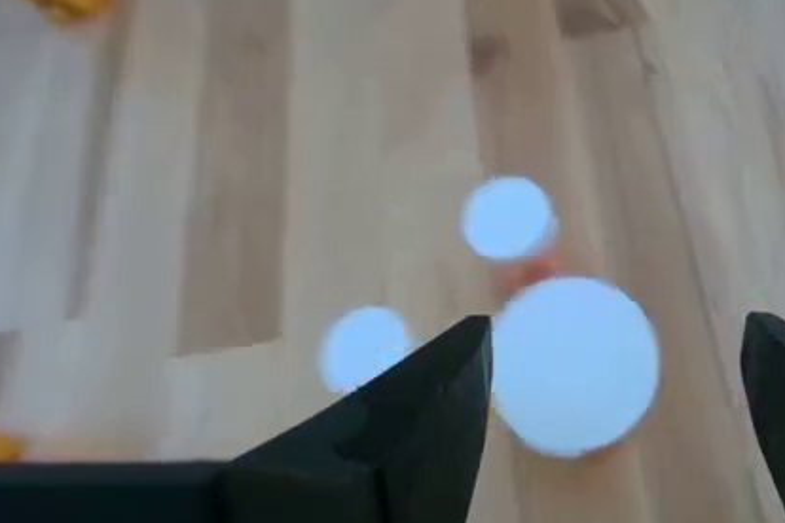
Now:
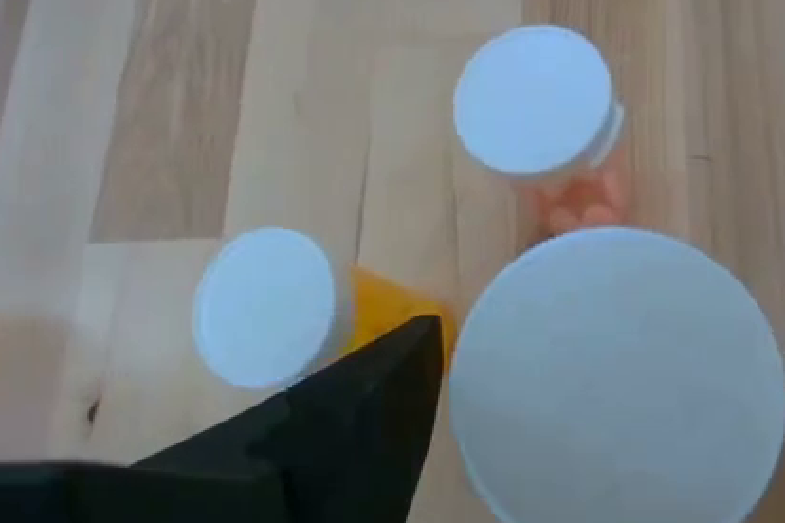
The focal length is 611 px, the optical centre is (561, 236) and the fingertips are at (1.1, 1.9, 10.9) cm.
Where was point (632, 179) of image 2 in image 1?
[567, 260]
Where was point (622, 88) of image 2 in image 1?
[553, 205]
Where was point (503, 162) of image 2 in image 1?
[497, 255]
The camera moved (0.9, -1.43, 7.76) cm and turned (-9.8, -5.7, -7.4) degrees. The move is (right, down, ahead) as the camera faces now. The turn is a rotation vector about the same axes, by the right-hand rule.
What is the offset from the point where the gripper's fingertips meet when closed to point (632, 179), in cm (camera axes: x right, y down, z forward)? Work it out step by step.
Same point in image 1: (567, 260)
Lens distortion: small
Without the rotation = (567, 260) rotated by (9.8, 5.7, 7.4) degrees = (632, 160)
Disparity in y = 160 − 179 = -19 px
Pixels from centre = 160 − 236 = -76 px
Depth = (focal length × move down − pixels from centre × move ahead) ÷ disparity = (611 × (-1.43) − (-76) × 7.76) ÷ (-19) = (-873.73 − (-589.76)) ÷ (-19) = -283.97 ÷ (-19) = 14.9 cm
Right of the camera = (x − centre x) × depth ÷ focal length = (632 − 561) × 14.9 ÷ 611 = 1.7 cm
Down from the camera = (y − centre y) × depth ÷ focal length = (179 − 236) × 14.9 ÷ 611 = -1.4 cm
Offset = (right, down, depth) − fingertips = (1.7, -1.4, 14.9) − (1.1, 1.9, 10.9) = (0.6, -3.3, 4.0) cm
Between the fingers? no
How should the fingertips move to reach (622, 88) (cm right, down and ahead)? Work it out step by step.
Same point in image 1: (553, 205)
Lens distortion: small, but there's too little parallax to triangulate reliably
Depth ≈ 16.1 cm
Right of the camera = (x − centre x) × depth ÷ focal length = (622 − 561) × 16.1 ÷ 611 = 1.6 cm
Down from the camera = (y − centre y) × depth ÷ focal length = (88 − 236) × 16.1 ÷ 611 = -3.9 cm
Offset = (right, down, depth) − fingertips = (1.6, -3.9, 16.1) − (1.1, 1.9, 10.9) = (0.5, -5.8, 5.2) cm
Between the fingers? no
